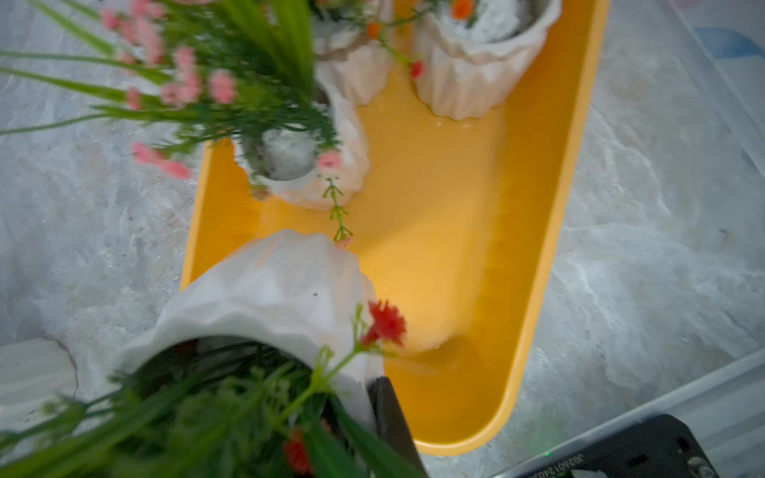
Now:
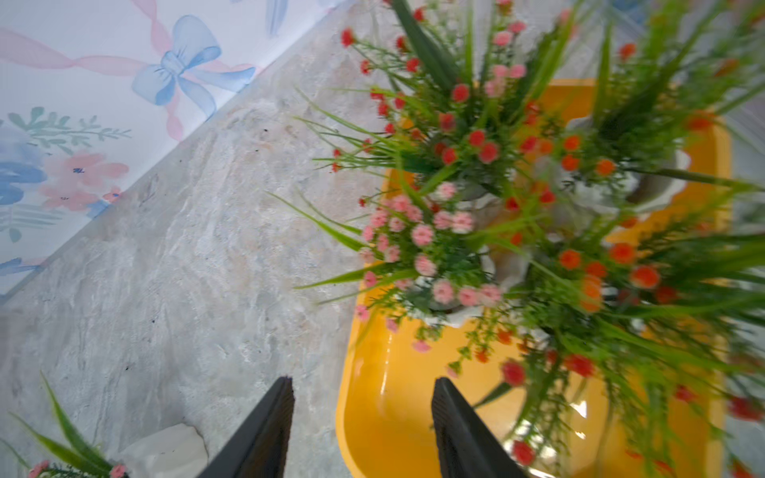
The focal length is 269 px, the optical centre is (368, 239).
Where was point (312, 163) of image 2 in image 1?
hidden
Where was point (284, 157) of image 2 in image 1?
hidden
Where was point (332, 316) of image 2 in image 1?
hidden
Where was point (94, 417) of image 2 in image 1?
out of view
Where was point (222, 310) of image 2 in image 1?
[75, 210]
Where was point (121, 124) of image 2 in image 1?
out of view
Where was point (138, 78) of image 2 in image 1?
out of view
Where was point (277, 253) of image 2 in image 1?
[137, 140]
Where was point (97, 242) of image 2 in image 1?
out of view
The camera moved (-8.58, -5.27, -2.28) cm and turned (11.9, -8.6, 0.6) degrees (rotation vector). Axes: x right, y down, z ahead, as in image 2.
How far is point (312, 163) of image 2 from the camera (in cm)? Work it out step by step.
Match in image 1: hidden, so can't triangulate
Depth ≈ 39.8 cm
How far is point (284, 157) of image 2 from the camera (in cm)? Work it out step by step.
Match in image 1: hidden, so can't triangulate
Depth ≈ 41.6 cm
